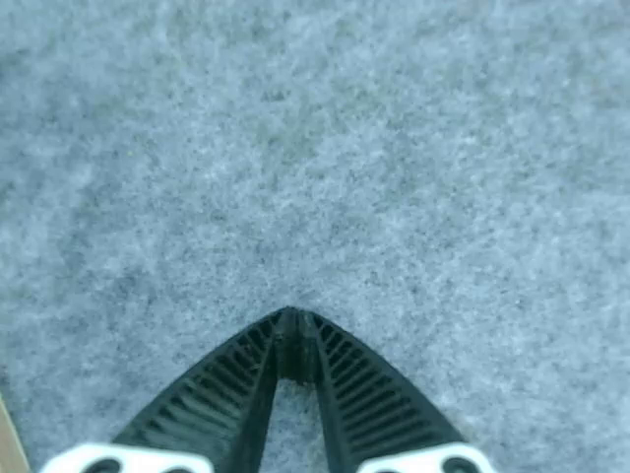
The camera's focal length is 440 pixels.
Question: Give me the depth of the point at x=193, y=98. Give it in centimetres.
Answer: 11.7

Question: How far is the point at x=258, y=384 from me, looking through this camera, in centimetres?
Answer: 9.4

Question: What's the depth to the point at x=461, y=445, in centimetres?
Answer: 7.8

